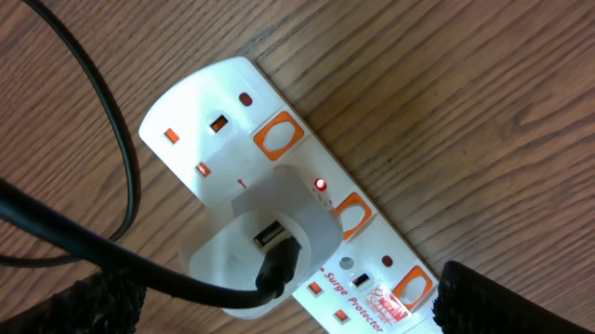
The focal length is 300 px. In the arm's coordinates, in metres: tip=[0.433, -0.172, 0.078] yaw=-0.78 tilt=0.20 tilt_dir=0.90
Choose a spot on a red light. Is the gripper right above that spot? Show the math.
Red light: at (319, 184)
Spot straight below the gripper: (295, 257)
Gap right in the picture ≈ 0.011 m
Gap up in the picture ≈ 0.013 m
Picture right, in the arm's axes = (cos(yaw), sin(yaw)) = (cos(-0.78), sin(-0.78)) = (0.711, -0.703)
Picture up, in the arm's axes = (-sin(yaw), cos(yaw)) = (0.703, 0.711)
Move = gap right · picture right + gap up · picture up = 0.011 · (0.711, -0.703) + 0.013 · (0.703, 0.711) = (0.017, 0.002) m
Goal = tip + move = (0.433, -0.172) + (0.017, 0.002) = (0.450, -0.170) m
Distance to move = √(0.017² + 0.002²) = 0.017 m
Lined up (within 0.02 m)? 0.017 < 0.02, so yes
